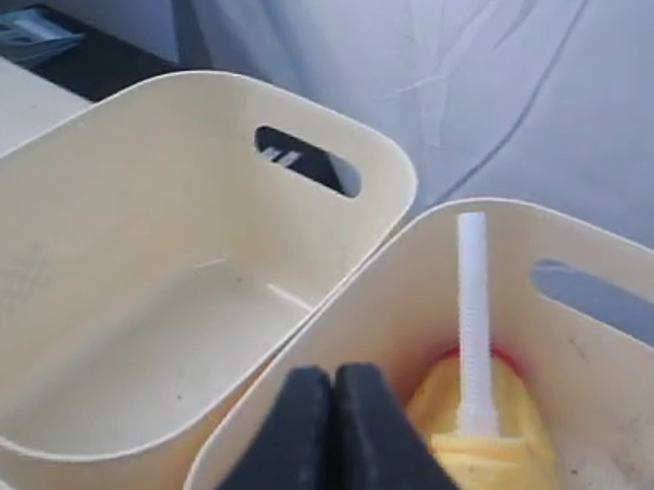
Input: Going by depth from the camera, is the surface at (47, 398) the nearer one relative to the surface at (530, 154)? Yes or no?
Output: Yes.
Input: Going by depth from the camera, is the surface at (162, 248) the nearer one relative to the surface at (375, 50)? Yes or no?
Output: Yes.
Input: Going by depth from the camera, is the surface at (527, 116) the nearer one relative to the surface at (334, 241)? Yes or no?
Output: No.
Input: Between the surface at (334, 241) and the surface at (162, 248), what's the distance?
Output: About 11.3 cm, straight-line.
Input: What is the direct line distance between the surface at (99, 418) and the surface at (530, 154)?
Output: Roughly 36.4 cm in a straight line.
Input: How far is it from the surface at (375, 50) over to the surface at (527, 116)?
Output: Estimated: 14.6 cm.
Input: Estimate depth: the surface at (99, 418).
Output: I'd say 45.9 cm.
